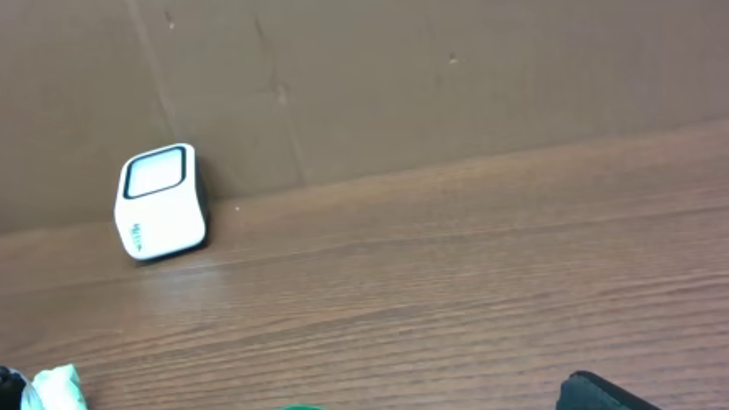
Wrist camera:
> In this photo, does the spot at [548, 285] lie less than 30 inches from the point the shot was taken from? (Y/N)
Y
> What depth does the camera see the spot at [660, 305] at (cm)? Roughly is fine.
36
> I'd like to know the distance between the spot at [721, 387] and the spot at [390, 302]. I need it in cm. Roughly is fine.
20
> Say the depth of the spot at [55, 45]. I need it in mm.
603
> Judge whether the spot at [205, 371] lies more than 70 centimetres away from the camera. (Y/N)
N
